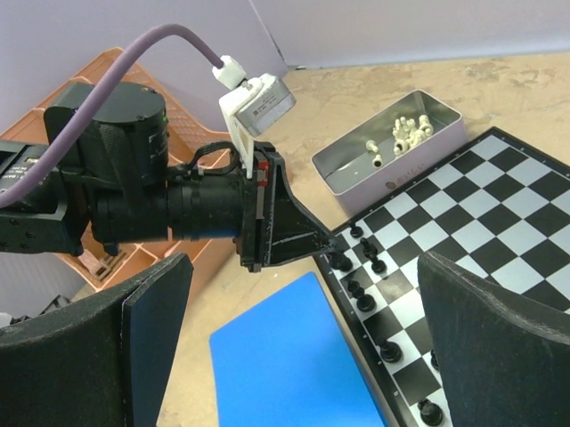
The distance between the lens and the blue sheet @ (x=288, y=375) is 15.8 in.
The board @ (x=532, y=226) sits 12.3 in from the gripper's fingertips.
The side-to-side move that centers the gripper on the blue sheet is 0.7 in left.
I need to move sideways to line up with the glossy black pawn @ (x=390, y=351), and the move is 3.0 in right.
In this image, the depth of the glossy black pawn @ (x=390, y=351) is roughly 13.8 in.
